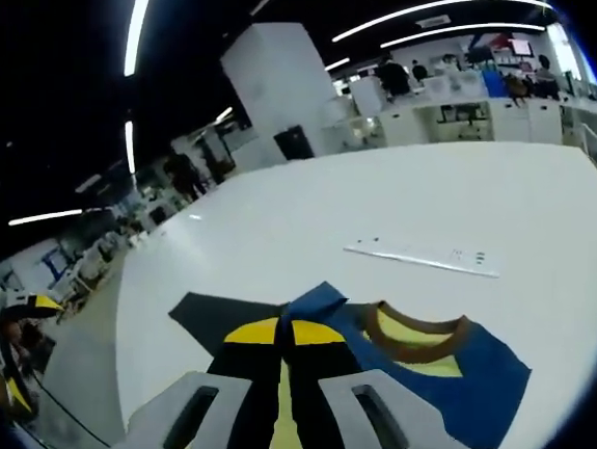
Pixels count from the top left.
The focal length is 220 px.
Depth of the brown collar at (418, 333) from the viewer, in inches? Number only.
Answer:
8.0
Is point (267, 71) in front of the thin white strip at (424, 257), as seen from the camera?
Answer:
No
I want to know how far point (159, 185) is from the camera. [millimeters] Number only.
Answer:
4628
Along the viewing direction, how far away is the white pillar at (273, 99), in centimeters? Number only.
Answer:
265.8
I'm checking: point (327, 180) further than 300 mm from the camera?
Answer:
Yes
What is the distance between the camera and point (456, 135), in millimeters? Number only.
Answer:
2446
